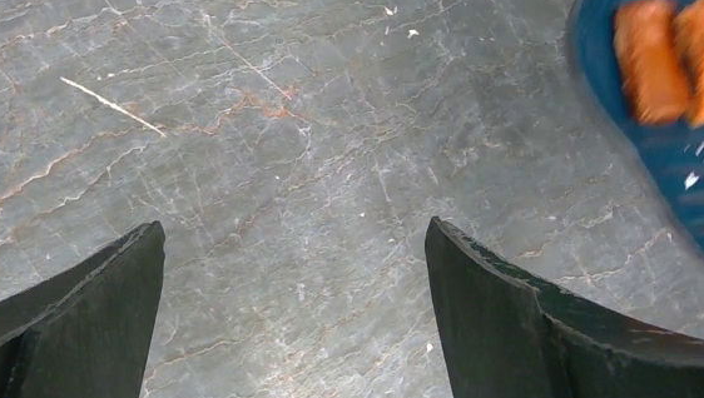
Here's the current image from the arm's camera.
> which of point (33, 64) and point (563, 162) does the camera see from farther away
Options: point (33, 64) | point (563, 162)
point (563, 162)
> which of point (574, 391) and point (262, 5) does the camera see from farther away
Options: point (262, 5) | point (574, 391)
point (262, 5)
> which of point (316, 148) and point (104, 389) does the camera see from farther away
Options: point (316, 148) | point (104, 389)
point (316, 148)
> In this picture, how far from the camera is point (98, 159)?
Options: 0.303m | 0.596m
0.303m
> need distance point (316, 148) to point (563, 162)
Options: 0.139m | 0.213m | 0.091m | 0.059m
0.213m
> Please determine how far apart point (104, 389) and point (98, 159) are.
Options: 1.021m | 0.490m | 0.235m | 2.131m
0.235m
> Measure point (262, 5) to point (574, 391), straight line.
Options: 0.573m | 0.349m | 0.212m | 0.129m
0.349m
